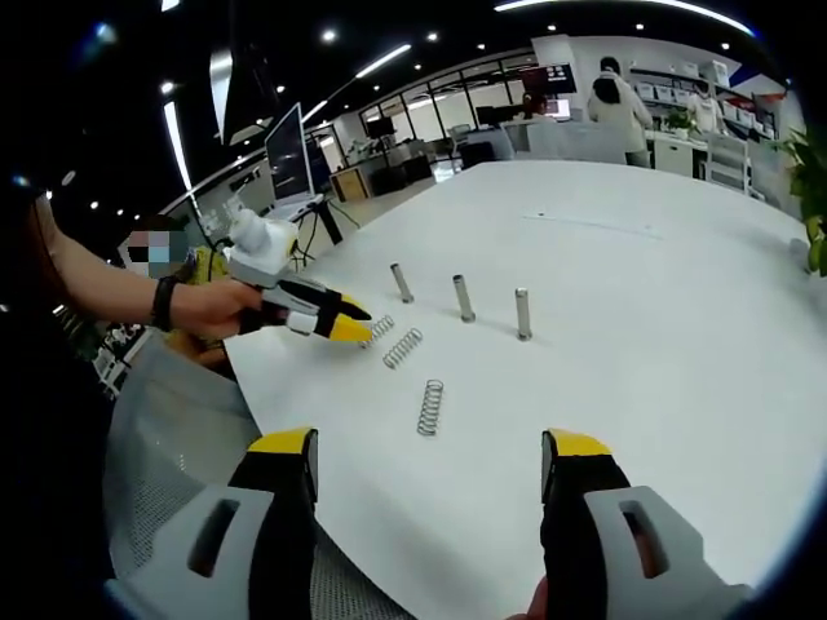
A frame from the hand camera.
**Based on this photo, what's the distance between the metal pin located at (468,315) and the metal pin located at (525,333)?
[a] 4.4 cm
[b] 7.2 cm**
[b] 7.2 cm

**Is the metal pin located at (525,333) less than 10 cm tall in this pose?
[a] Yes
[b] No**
[a] Yes

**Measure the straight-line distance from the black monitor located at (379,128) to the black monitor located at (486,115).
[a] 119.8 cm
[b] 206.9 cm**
[b] 206.9 cm

